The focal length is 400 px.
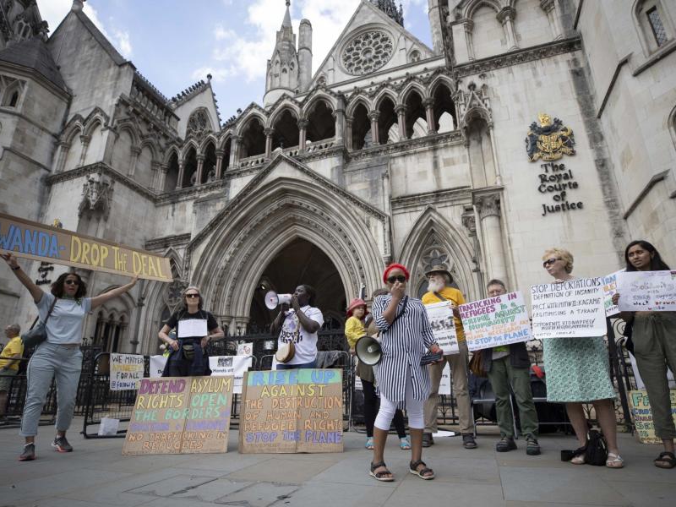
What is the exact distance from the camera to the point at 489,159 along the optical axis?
12.8 meters

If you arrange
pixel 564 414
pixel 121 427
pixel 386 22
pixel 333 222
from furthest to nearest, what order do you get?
pixel 386 22
pixel 333 222
pixel 121 427
pixel 564 414

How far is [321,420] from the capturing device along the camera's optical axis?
4809mm

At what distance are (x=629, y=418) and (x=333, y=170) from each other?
11691mm

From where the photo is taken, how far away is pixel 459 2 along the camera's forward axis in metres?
14.5

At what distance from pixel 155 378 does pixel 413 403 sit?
353 centimetres

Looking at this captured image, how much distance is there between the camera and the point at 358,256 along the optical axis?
45.4 ft

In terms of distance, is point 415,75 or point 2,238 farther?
point 415,75

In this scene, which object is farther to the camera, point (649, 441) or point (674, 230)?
point (674, 230)

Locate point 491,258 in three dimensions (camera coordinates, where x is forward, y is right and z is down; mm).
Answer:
(11243, 4306, 154)

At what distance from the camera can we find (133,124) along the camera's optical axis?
1892 centimetres

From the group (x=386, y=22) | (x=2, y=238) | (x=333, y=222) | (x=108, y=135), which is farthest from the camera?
(x=386, y=22)

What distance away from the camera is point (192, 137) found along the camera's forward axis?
19.7 meters

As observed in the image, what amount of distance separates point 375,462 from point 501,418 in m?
2.21

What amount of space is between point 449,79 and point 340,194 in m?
6.39

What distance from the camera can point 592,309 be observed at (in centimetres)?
384

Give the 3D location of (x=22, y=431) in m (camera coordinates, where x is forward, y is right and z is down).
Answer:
(4.35, -3.43, 1.93)

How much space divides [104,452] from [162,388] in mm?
962

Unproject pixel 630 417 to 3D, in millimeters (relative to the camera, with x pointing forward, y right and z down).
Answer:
(6150, 4497, 2512)

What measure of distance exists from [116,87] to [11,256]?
59.3ft

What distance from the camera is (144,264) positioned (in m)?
5.88

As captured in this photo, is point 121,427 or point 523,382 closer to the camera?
point 523,382

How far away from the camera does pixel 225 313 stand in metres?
15.5
